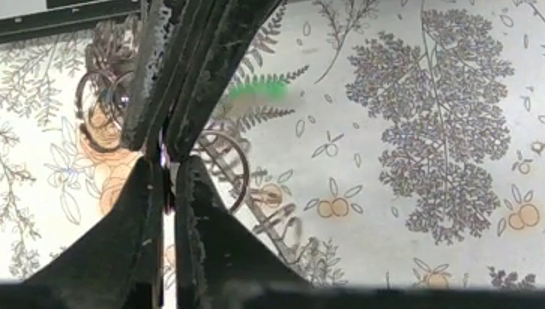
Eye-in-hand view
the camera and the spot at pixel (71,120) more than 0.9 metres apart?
No.
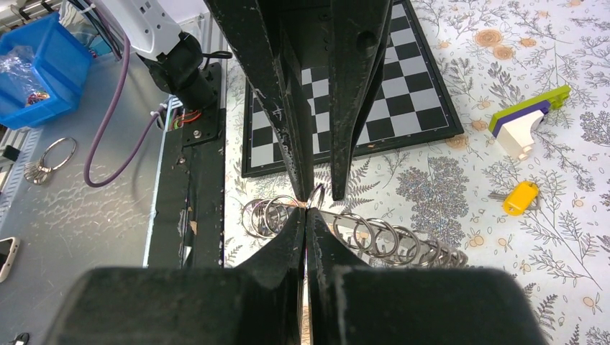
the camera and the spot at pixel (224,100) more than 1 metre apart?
No.
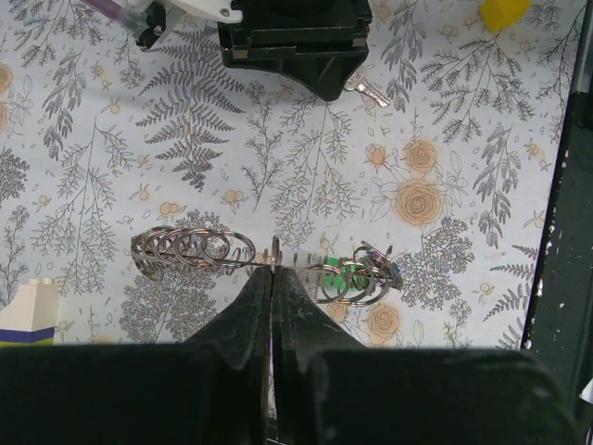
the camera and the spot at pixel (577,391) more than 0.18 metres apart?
Yes.
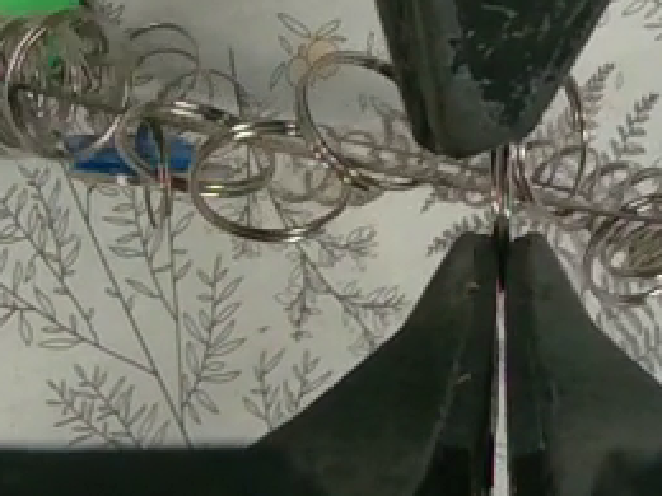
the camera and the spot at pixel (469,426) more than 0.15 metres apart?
No.
